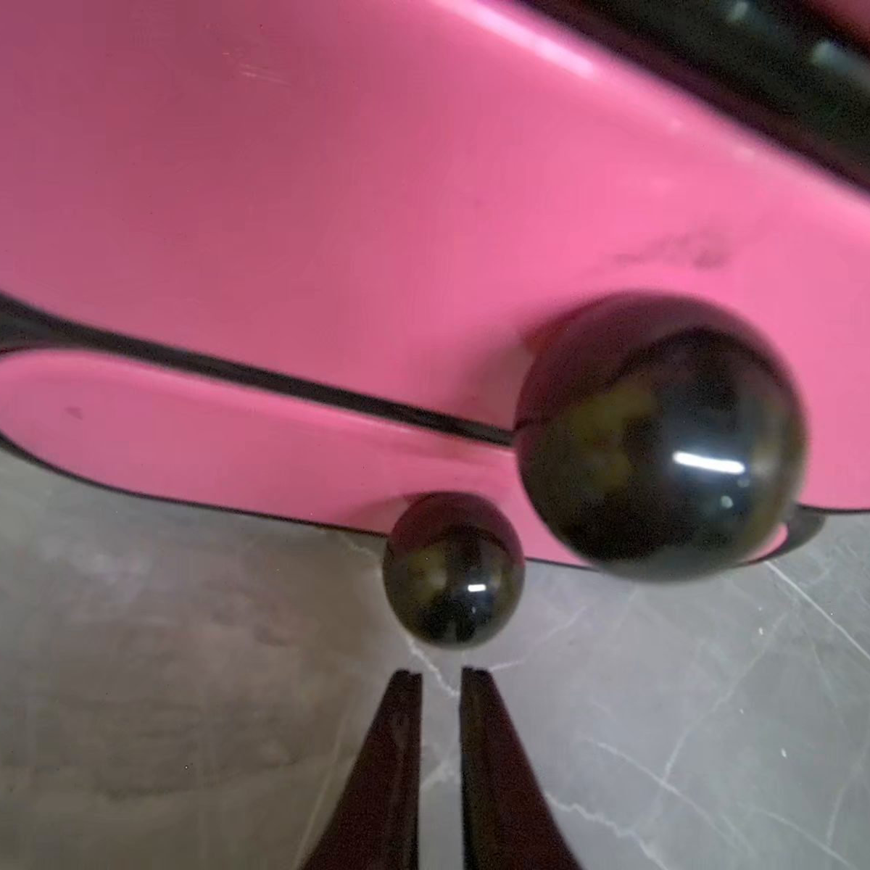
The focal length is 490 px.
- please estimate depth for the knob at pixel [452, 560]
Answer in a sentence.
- It's 9.5cm away.
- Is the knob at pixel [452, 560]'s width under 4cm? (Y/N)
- Y
